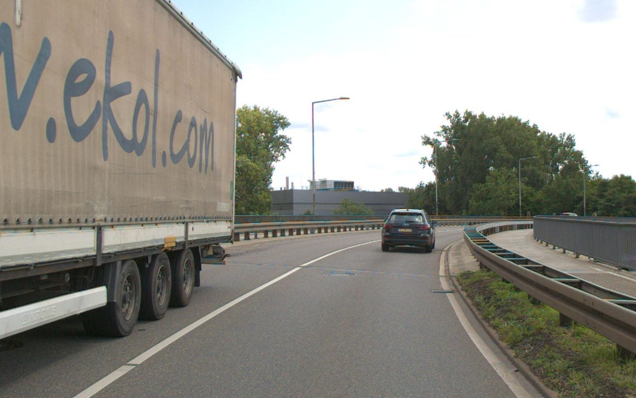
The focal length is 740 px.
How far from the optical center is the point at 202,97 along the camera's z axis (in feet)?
38.0

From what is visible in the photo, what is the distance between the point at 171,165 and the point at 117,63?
219 centimetres

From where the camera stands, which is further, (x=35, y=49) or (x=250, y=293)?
(x=250, y=293)

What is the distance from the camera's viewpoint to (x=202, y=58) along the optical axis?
38.2ft

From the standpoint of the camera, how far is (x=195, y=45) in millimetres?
11198

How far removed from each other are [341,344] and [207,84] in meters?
5.15

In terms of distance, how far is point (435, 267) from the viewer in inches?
742

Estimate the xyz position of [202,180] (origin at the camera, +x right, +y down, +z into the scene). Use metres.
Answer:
(-1.79, -0.28, 11.60)

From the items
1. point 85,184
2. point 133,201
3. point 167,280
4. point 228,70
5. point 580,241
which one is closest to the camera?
point 85,184

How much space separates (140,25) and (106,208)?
92.2 inches

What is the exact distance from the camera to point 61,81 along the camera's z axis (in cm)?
664

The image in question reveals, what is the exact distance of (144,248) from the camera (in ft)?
28.8

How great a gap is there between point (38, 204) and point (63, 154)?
24.8 inches

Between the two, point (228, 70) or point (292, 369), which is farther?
point (228, 70)

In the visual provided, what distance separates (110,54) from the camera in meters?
7.74

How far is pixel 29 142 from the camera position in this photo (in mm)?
6015

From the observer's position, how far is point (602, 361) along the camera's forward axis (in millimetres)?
6396

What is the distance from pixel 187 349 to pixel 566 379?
4.15 m

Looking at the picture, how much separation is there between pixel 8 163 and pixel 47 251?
0.95 meters

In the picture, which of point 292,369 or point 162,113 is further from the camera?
point 162,113

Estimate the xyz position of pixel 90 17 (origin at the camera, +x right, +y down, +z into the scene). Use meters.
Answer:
(-2.19, -1.67, 7.27)

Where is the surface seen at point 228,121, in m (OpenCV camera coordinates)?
(-1.62, -1.34, 13.54)

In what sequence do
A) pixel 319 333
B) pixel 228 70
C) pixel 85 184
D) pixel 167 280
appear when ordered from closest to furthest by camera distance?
pixel 85 184 < pixel 319 333 < pixel 167 280 < pixel 228 70
